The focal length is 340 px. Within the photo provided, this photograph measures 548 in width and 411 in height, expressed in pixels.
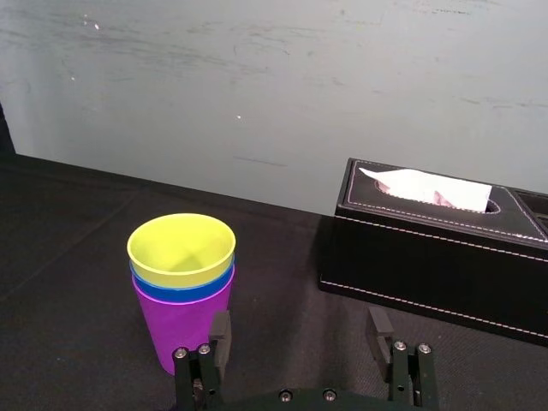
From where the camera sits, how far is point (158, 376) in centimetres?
23.8

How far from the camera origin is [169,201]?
45.2cm

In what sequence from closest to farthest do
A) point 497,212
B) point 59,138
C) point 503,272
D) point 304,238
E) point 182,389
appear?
point 182,389 < point 503,272 < point 497,212 < point 304,238 < point 59,138

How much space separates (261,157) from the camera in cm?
72.8

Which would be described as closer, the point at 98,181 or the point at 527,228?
the point at 527,228

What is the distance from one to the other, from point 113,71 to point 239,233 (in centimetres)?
55.1

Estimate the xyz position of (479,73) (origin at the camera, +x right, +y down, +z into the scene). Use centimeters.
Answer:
(33.5, -22.8, 55.2)

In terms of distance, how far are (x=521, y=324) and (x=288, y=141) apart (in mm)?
508

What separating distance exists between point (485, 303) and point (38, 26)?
37.16 inches

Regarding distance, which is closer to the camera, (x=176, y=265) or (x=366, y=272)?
(x=176, y=265)

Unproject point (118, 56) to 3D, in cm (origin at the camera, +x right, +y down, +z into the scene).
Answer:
(-33.4, -32.6, 70.3)

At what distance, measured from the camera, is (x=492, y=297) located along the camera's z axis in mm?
286

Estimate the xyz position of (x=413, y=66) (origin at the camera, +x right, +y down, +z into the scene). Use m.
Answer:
(0.233, -0.248, 0.574)

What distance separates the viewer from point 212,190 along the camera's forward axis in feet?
2.614

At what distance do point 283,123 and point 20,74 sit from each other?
0.641 m

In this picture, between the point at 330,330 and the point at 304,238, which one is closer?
the point at 330,330

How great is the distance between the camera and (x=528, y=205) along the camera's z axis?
35.1 centimetres

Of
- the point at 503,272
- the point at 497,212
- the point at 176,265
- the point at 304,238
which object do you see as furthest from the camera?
the point at 304,238

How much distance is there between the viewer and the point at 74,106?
78.8 centimetres

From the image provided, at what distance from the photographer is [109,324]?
273mm

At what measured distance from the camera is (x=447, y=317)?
1.009 ft

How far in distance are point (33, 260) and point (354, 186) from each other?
0.320 metres

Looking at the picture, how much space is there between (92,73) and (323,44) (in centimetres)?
51.0
